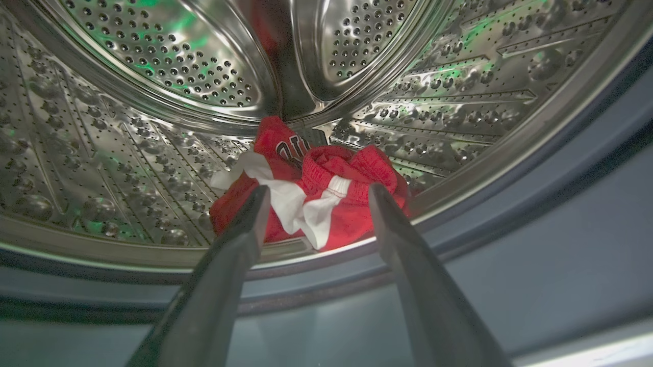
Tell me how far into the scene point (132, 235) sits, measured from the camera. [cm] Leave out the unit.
18.0
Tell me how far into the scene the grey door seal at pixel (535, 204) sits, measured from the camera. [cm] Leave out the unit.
13.1
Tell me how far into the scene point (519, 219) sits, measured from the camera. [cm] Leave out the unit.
13.6
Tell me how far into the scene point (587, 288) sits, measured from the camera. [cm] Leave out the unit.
10.4
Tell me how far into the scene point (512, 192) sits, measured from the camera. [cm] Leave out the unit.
14.2
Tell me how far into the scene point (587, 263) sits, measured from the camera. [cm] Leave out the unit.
10.6
